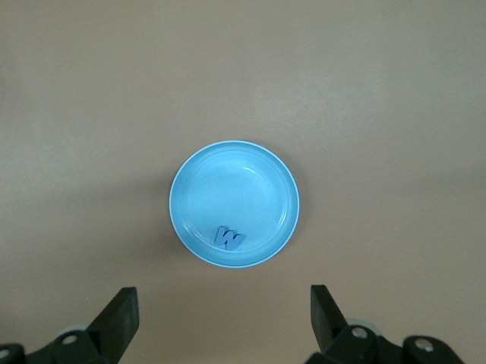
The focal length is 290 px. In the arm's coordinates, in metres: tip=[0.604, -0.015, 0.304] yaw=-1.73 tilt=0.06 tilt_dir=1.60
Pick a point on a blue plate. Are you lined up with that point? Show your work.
Blue plate: at (233, 200)
Going straight down, the gripper lands at: (246, 196)
Gap right in the picture ≈ -0.020 m
Gap up in the picture ≈ -0.005 m
Picture right, in the arm's axes = (cos(yaw), sin(yaw)) = (cos(-1.73), sin(-1.73)) = (-0.159, -0.987)
Picture up, in the arm's axes = (-sin(yaw), cos(yaw)) = (0.987, -0.159)
Move = gap right × picture right + gap up × picture up = -0.020 × (-0.159, -0.987) + (-0.005) × (0.987, -0.159) = (-0.002, 0.021) m
New position = tip + move = (0.604, -0.015) + (-0.002, 0.021) = (0.602, 0.006) m
Length of the move = √((-0.002)² + 0.021²) = 0.021 m
Lined up (within 0.02 m)? 0.021 ≥ 0.02, so no
